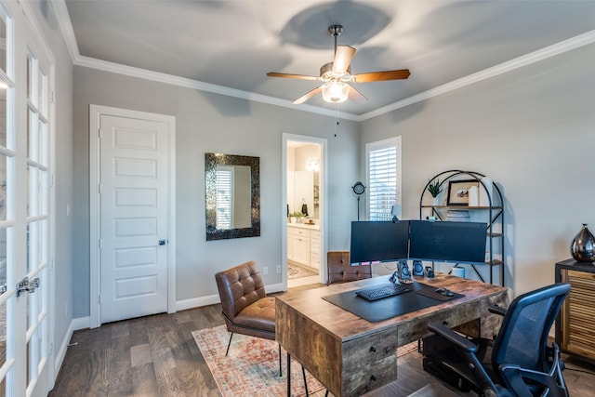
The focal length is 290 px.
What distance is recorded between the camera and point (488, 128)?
3406 mm

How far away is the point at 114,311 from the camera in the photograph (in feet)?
10.7

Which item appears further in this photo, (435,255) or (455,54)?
(455,54)

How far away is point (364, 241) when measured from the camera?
7.20 feet

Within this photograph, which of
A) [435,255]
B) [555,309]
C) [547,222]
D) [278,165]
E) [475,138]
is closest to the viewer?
[555,309]

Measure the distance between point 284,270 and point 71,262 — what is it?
2.56 metres

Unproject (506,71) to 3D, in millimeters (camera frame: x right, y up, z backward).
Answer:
(2308, 1408, -3225)

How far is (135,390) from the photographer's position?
215 centimetres

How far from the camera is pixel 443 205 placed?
3799mm

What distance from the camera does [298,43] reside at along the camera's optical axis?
2768 millimetres

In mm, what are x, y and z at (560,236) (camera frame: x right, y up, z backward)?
(2547, -370, -2828)

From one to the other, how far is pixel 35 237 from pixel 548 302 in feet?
9.66

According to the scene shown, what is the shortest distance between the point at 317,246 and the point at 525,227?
10.2ft

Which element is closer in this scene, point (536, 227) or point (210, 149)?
point (536, 227)

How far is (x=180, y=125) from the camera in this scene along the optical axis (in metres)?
3.62

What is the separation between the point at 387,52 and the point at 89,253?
148 inches

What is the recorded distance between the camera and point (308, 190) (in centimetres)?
656

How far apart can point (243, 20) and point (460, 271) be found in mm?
3474

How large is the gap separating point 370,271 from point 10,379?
2.80 meters

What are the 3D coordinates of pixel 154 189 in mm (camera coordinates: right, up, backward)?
(-1685, 110, -3443)

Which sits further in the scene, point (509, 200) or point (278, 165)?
point (278, 165)

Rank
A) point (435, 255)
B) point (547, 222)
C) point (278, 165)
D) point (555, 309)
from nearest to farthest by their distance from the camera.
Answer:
1. point (555, 309)
2. point (435, 255)
3. point (547, 222)
4. point (278, 165)

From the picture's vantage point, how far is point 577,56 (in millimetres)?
2734
